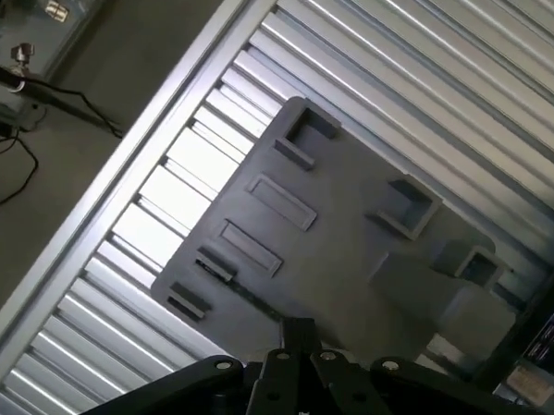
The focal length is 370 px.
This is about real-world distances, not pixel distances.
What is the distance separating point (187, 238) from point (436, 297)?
0.195 meters

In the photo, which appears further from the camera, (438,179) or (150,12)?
(150,12)

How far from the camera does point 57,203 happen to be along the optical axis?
1159mm

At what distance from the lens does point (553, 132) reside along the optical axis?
12.50 inches

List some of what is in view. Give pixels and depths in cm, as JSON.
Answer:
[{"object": "tray", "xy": [343, 241], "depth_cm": 30.2}]

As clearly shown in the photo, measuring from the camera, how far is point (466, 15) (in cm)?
31.9

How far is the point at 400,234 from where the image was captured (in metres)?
0.277

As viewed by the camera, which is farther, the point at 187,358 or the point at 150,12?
the point at 150,12

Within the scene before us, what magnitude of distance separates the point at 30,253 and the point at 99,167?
36.1 cm

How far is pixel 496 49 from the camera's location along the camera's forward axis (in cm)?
31.9

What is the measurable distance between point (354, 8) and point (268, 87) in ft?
0.332

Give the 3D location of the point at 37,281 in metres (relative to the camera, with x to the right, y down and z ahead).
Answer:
(-0.204, 0.063, 0.302)

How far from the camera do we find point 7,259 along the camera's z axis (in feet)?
3.775

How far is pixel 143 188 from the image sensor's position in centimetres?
30.7

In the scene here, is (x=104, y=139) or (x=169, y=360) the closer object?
(x=169, y=360)

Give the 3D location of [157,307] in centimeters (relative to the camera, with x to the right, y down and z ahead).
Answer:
(-10.1, 8.5, 30.5)

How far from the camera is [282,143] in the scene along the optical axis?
0.264 m

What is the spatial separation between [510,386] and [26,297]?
1.329ft
